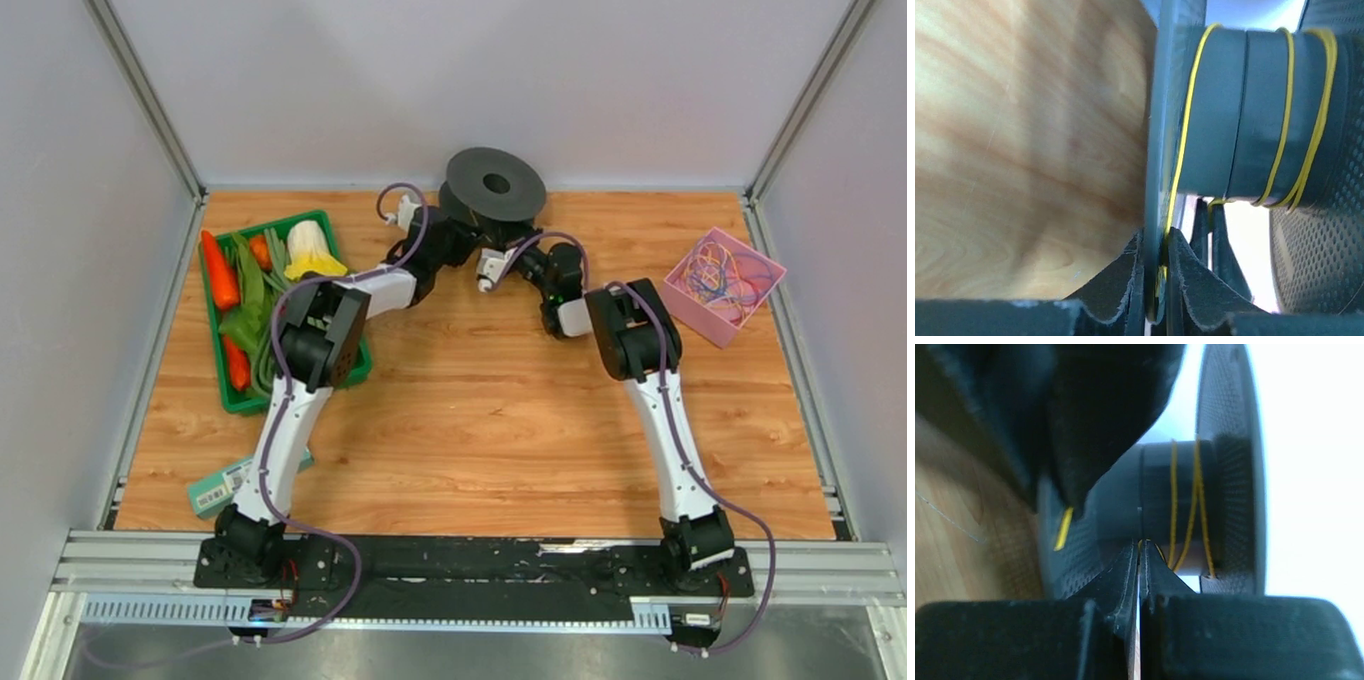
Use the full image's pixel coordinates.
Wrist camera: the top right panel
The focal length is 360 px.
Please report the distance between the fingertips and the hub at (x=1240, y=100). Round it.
Around 7 cm

